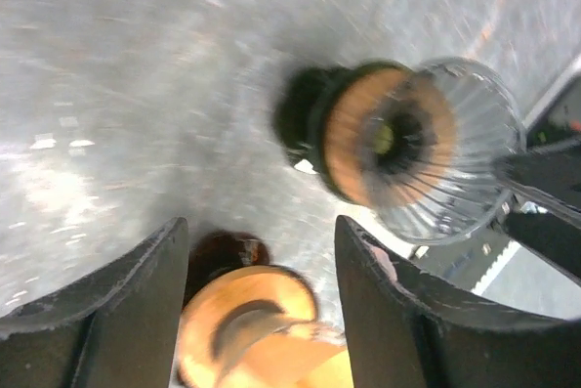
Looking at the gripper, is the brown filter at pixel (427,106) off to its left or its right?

right

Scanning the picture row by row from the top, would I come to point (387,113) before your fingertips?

yes

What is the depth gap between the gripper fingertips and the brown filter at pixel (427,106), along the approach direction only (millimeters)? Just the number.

126

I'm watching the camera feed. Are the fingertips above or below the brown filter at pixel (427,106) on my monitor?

below

